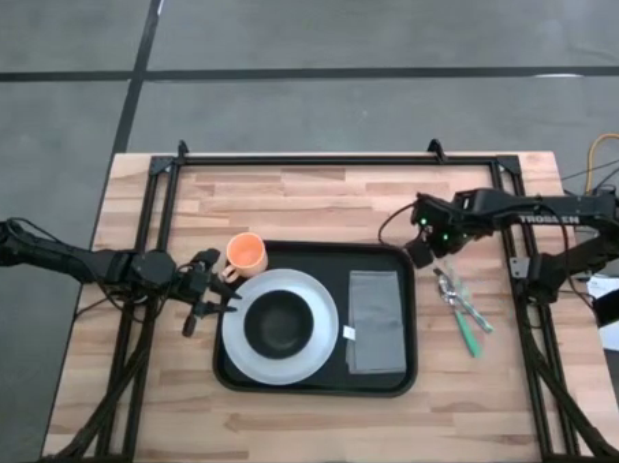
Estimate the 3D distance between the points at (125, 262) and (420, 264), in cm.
59.7
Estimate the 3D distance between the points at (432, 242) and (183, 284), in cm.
52.9
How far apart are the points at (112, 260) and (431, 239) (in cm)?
65.4
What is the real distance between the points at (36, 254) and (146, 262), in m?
0.211
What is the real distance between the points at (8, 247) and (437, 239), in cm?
83.4
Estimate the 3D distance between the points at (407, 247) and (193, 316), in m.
0.463
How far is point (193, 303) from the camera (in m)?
0.904
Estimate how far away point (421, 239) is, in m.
0.927
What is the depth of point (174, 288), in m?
0.876
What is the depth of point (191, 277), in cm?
85.8
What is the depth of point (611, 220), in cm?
66.3
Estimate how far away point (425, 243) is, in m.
0.925
